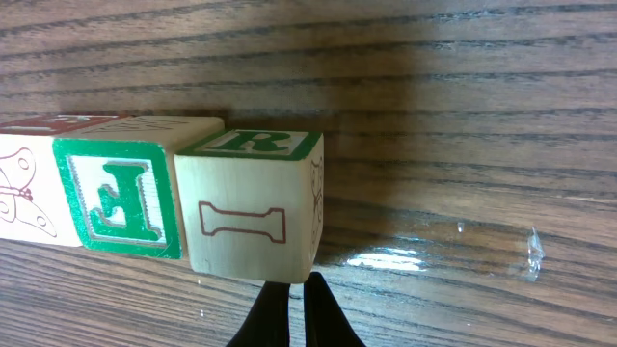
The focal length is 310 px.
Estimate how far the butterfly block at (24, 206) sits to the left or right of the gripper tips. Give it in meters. Left 0.073 m
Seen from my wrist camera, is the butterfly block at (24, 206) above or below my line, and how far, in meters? Up 0.029 m
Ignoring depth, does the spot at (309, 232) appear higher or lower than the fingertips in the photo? Higher
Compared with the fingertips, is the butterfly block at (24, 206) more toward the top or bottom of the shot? Top
